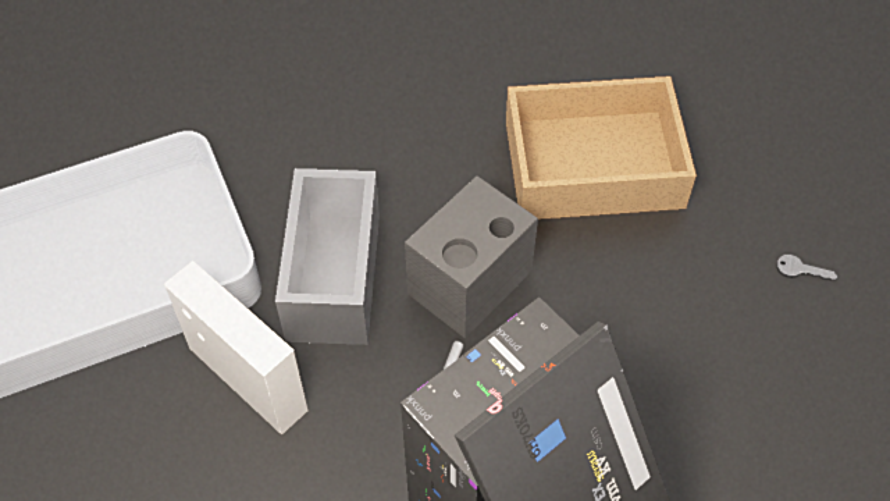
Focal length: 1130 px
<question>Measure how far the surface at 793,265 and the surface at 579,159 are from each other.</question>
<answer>7 inches.</answer>
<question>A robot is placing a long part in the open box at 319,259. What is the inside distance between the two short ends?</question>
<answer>4 inches.</answer>
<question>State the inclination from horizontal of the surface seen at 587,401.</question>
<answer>58 deg.</answer>
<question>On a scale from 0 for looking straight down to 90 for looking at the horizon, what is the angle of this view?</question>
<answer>33 deg.</answer>
